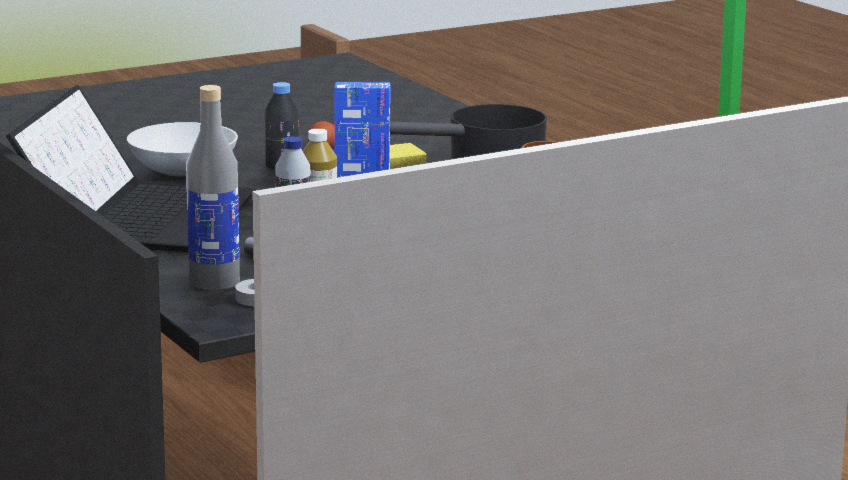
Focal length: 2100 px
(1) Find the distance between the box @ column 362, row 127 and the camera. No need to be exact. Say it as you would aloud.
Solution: Twelve feet
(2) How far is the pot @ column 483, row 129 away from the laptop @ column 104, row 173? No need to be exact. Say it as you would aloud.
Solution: Two feet
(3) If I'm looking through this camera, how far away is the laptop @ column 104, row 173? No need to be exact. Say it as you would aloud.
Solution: Twelve feet
